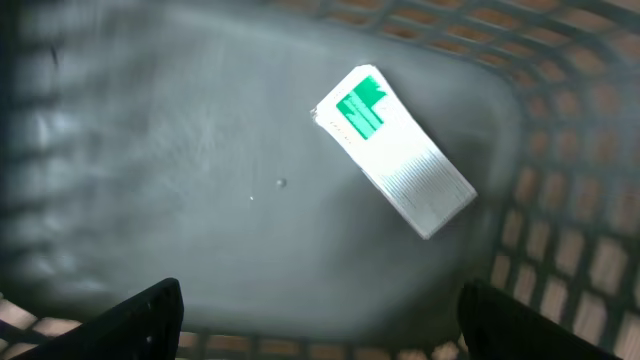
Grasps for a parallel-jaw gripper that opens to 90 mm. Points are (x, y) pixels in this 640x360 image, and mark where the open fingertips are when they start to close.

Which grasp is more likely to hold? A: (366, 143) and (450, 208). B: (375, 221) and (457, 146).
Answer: B

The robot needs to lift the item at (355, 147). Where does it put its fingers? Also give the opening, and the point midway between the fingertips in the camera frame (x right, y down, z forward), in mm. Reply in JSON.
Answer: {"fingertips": [[355, 189], [424, 122]], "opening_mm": 72, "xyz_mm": [51, -18, 242]}

